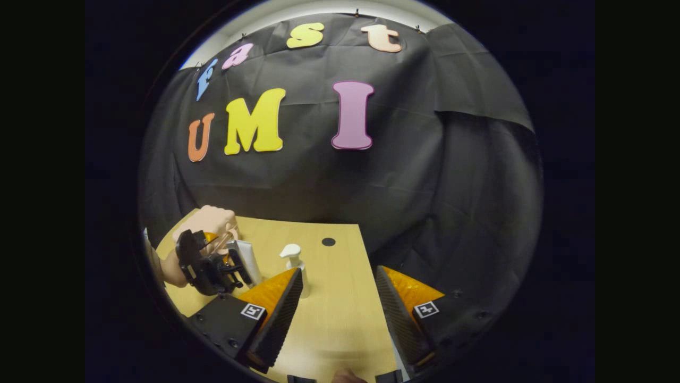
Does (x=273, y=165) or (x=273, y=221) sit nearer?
(x=273, y=165)

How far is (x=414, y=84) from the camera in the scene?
0.55 m

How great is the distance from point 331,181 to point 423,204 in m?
0.47

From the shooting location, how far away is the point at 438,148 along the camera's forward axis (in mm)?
663

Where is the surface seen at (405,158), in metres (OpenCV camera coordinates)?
(0.277, -0.174, 0.677)

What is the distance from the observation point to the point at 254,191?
27.13 inches

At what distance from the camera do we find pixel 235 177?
26.64 inches

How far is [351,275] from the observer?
463 millimetres

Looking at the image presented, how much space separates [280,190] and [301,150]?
223 millimetres

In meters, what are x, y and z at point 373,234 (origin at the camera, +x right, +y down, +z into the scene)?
(0.153, 0.239, 0.799)

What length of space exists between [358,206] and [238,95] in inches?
33.55

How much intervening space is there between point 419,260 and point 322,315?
2.344 ft

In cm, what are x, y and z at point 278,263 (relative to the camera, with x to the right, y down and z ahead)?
(-22.0, 26.9, 48.3)

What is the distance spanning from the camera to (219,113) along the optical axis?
0.57 m

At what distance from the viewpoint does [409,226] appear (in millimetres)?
794

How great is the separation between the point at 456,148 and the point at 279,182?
0.81 meters

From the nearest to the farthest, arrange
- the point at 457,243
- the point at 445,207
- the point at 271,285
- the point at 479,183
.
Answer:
the point at 271,285, the point at 479,183, the point at 457,243, the point at 445,207

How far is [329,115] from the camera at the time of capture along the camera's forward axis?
566 millimetres

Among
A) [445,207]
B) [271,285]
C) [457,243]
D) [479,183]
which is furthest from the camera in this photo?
[445,207]

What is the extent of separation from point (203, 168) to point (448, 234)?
1353 millimetres

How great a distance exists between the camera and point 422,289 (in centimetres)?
9.1

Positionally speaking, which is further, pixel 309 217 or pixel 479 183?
pixel 309 217
